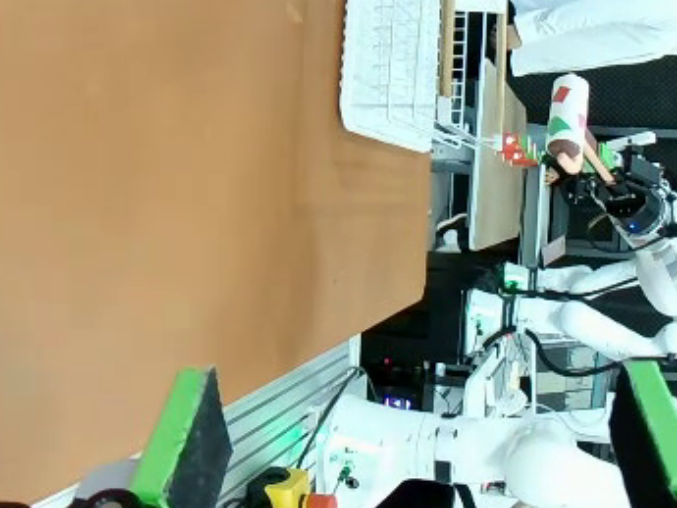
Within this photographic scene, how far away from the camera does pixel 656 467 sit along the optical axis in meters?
0.112

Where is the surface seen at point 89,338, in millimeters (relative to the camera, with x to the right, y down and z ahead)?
(-165, 58, 452)

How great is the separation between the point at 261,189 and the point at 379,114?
351 millimetres

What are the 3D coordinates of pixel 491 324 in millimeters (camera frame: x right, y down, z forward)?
(479, 228, 2207)

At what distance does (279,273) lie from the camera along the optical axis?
71.8cm

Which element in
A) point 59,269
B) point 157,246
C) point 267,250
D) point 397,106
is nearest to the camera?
point 59,269

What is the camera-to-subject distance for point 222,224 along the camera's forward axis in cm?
60.8

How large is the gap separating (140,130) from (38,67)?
11.0 centimetres

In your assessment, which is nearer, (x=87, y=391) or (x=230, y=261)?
(x=87, y=391)

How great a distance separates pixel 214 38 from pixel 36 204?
236 mm

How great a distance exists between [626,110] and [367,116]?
2458 millimetres

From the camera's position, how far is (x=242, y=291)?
648 mm

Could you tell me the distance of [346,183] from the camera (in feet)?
2.883

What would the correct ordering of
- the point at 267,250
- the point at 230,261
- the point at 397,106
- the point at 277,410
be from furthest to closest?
the point at 397,106 > the point at 277,410 > the point at 267,250 > the point at 230,261

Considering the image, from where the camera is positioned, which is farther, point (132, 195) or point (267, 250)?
point (267, 250)

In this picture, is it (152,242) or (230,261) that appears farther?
(230,261)

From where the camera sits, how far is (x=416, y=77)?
41.52 inches

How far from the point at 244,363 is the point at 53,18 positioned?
373mm

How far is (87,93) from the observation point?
16.87 inches

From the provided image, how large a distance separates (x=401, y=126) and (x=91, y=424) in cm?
71.4

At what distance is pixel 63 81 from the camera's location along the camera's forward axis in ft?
1.334

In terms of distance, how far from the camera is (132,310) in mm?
495

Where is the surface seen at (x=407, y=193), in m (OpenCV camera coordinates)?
(0.110, -0.097, 1.138)
